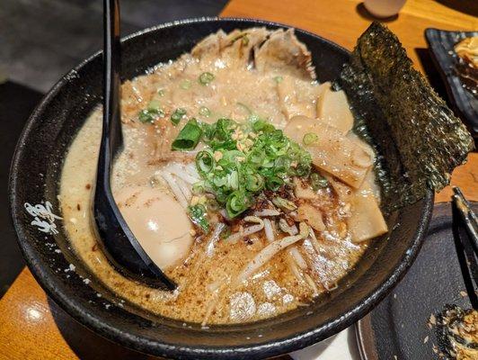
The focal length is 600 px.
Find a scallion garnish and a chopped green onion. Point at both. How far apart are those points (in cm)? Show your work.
Scallion garnish: at (245, 161), depth ≈ 30.6 cm
Chopped green onion: at (188, 137), depth ≈ 32.1 cm
Difference across the image ≈ 3.3 cm
Depth difference = 32.1 − 30.6 = 1.5 cm
Distance = √(difference across the image² + depth difference²) = √(3.3² + 1.5²) = 3.6 cm
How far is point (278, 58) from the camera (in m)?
0.361
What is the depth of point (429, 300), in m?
0.306
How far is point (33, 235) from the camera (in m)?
0.270
